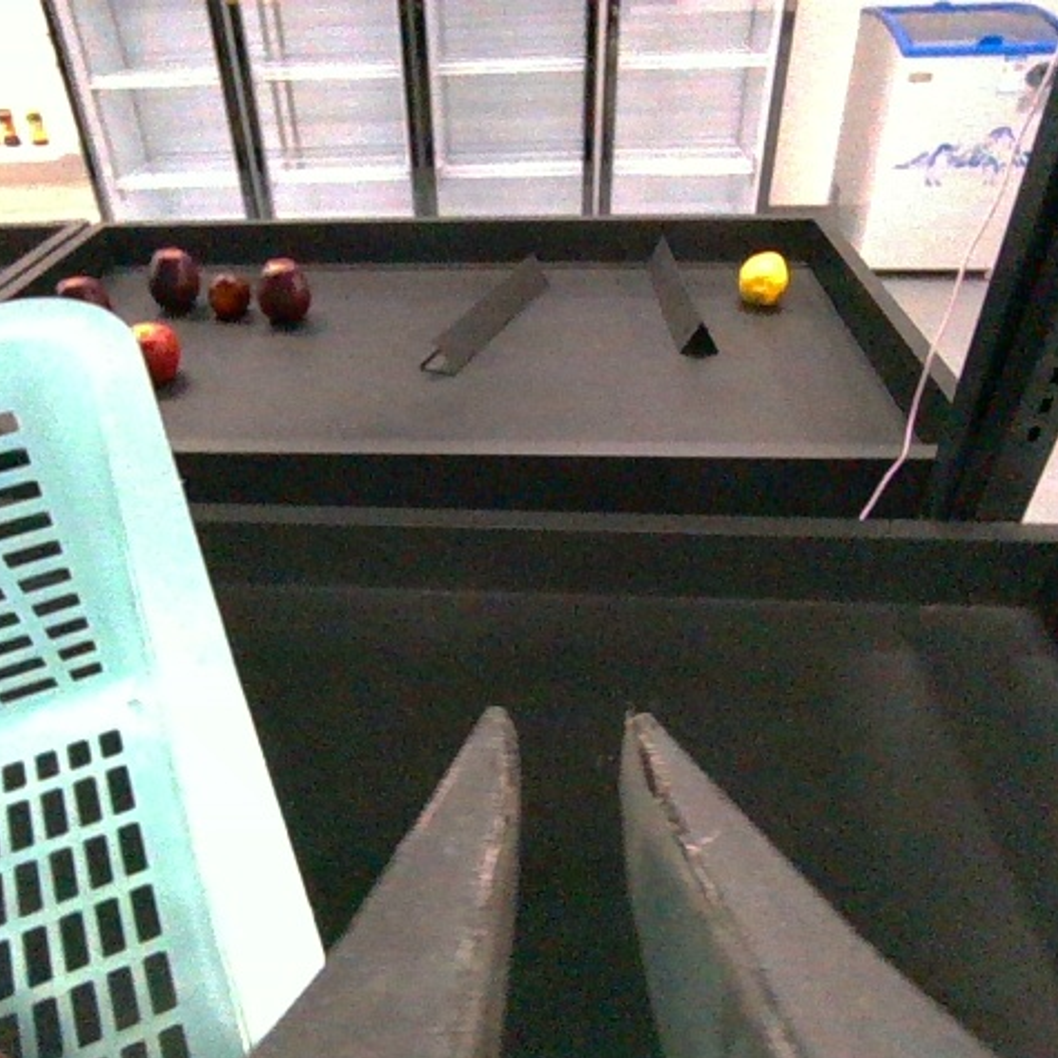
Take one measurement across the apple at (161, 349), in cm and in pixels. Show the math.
Actual size ~ 7.4 cm
Opposite edges: (152, 324), (173, 380)
Apparent size = sqrt((173 - 152)**2 + (380 - 324)**2) = 60 px
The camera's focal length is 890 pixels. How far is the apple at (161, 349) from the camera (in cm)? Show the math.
Distance = focal length * actual size / apparent size = 890 * 7.4 / 60 = 109.8 cm
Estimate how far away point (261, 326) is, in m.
1.25
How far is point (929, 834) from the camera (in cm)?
57.2
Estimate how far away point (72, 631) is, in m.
0.38
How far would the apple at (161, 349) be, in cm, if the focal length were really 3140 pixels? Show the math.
Distance = focal length * actual size / apparent size = 3140 * 7.4 / 60 = 387.3 cm
